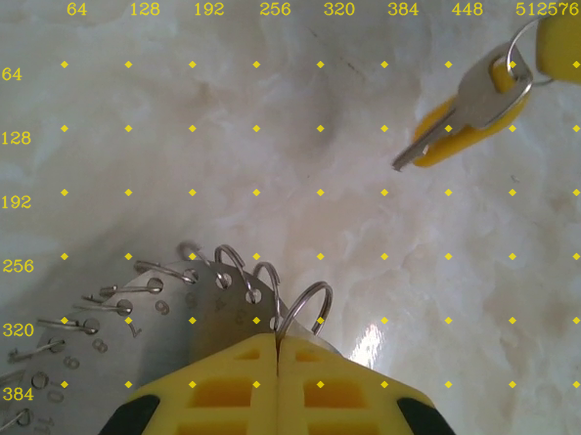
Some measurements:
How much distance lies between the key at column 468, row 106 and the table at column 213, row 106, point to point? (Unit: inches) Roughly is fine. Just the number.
4
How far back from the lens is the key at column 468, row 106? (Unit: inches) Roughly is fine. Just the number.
5
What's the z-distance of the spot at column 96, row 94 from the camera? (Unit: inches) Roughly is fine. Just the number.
6
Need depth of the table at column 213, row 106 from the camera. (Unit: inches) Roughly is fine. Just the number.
6
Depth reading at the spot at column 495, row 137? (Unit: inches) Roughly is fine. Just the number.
9
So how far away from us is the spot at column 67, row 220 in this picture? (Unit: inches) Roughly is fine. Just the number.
5
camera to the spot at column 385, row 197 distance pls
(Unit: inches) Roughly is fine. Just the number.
7
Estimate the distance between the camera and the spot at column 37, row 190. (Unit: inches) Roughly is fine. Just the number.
5
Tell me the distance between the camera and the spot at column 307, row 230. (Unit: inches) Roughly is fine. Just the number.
6
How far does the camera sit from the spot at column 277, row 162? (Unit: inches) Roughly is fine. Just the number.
6
